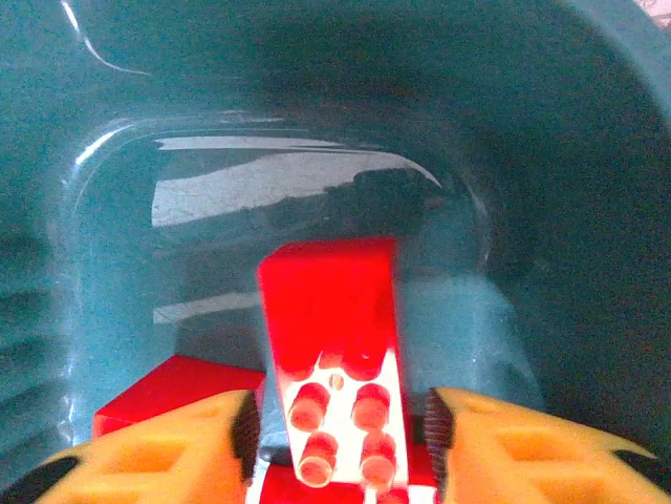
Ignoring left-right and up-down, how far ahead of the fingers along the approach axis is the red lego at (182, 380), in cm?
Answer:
2.3 cm more.
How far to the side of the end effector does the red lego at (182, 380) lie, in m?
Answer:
Looks like 0.047 m to the left.
